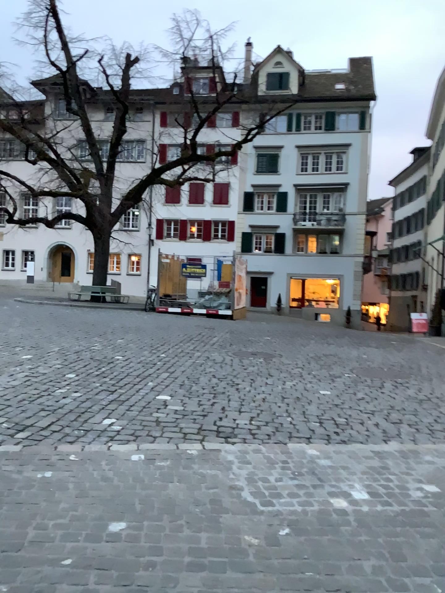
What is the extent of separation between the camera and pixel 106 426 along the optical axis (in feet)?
14.2

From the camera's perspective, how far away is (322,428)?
14.8 feet

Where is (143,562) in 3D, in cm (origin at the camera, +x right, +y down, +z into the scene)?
(-36, 127, 227)

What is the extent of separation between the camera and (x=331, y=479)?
11.1 feet

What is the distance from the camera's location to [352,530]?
8.81ft

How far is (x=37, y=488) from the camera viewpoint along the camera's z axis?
2.97 m

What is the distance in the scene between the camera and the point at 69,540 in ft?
7.87

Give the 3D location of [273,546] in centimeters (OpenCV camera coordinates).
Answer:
(26, 130, 246)

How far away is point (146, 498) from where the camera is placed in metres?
2.91

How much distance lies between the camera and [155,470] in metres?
3.36

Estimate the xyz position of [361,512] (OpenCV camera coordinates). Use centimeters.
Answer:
(84, 132, 291)

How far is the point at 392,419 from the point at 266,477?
2.04m

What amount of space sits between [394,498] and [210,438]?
5.21ft

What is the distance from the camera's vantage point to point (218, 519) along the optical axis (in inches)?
106
